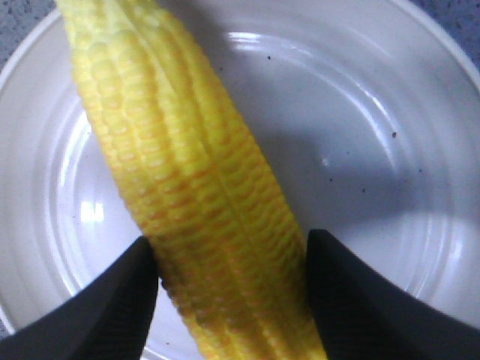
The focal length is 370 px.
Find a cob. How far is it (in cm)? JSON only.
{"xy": [200, 191], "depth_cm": 10.2}
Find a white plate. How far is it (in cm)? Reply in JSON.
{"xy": [355, 93], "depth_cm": 13.9}
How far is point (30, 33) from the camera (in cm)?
13.1
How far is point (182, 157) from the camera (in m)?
0.100
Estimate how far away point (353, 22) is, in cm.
12.7
